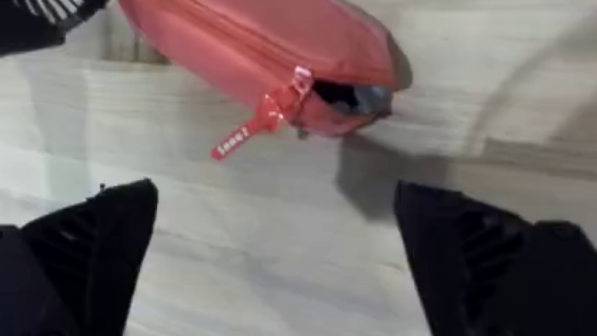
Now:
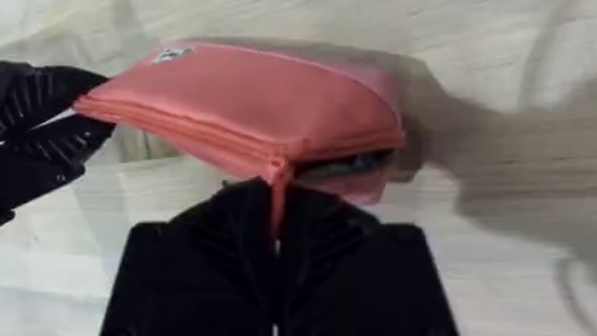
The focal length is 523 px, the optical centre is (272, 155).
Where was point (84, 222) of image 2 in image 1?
[41, 115]
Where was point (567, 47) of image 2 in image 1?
[592, 36]
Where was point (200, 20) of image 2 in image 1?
out of view
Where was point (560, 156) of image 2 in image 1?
[557, 137]
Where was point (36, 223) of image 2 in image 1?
out of view
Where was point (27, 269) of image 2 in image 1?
out of view
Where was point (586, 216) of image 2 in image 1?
[564, 197]
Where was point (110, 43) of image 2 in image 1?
out of view
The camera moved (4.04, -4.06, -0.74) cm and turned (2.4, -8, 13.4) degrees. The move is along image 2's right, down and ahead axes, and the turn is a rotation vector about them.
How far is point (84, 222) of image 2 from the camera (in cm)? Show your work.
Match in image 1: (41, 115)
Lens distortion: small
Corrected for the turn = (41, 115) rotated by (-2.4, 8, -13.4) degrees = (123, 182)
Shift in y = 182 − 222 = -40 px
Pixels from centre = 182 − 155 = 27 px
Depth = (focal length × move down − pixels from centre × move ahead) ÷ shift = (523 × (-4.06) − 27 × (-0.74)) ÷ (-40) = (-2123.38 − (-19.98)) ÷ (-40) = -2103.4 ÷ (-40) = 52.6 cm
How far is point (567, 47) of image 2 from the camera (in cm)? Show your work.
Match in image 1: (592, 36)
Lens distortion: small
Corrected for the turn = (592, 36) rotated by (-2.4, 8, -13.4) degrees = (658, -38)
Shift in x = 658 − 567 = 91 px
Pixels from centre = 658 − 272 = 386 px
Depth = (focal length × move right − pixels from centre × move ahead) ÷ shift = (523 × 4.04 − 386 × (-0.74)) ÷ 91 = (2112.92 − (-285.64)) ÷ 91 = 2398.56 ÷ 91 = 26.4 cm
